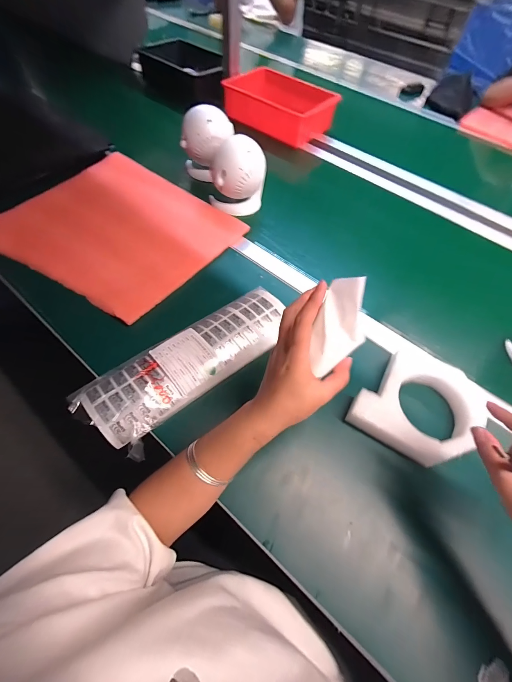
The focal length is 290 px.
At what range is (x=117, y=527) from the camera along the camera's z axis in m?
0.291

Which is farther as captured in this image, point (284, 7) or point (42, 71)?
point (284, 7)

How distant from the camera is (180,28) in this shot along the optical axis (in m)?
1.562

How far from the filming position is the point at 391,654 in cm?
29.9

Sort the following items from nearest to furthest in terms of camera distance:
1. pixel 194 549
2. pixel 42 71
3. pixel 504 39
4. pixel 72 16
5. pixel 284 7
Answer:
1. pixel 194 549
2. pixel 72 16
3. pixel 42 71
4. pixel 284 7
5. pixel 504 39

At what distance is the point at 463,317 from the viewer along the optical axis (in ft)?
2.021

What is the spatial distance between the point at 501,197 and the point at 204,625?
60.87 inches

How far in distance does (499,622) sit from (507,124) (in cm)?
138.0

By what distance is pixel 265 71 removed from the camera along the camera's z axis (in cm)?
90.3

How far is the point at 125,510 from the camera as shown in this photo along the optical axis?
299 mm

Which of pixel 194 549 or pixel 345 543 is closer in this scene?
pixel 345 543

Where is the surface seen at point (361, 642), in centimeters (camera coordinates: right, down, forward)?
(10.9, 31.1, 30.4)

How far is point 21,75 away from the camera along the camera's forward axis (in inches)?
40.17

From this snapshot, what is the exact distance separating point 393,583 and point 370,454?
0.141m

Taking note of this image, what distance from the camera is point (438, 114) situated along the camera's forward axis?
3.425 ft

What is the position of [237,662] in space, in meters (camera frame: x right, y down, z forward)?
(-0.014, 0.252, 0.231)

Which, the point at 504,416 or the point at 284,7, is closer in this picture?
the point at 504,416

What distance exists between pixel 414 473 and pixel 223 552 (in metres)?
0.313

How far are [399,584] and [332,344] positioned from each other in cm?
28.3

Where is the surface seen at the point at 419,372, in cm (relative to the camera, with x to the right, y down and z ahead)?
(24.9, 4.8, 44.9)

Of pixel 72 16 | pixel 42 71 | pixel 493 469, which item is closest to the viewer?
pixel 493 469

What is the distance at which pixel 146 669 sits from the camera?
7.77 inches

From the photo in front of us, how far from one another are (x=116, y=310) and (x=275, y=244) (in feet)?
1.121
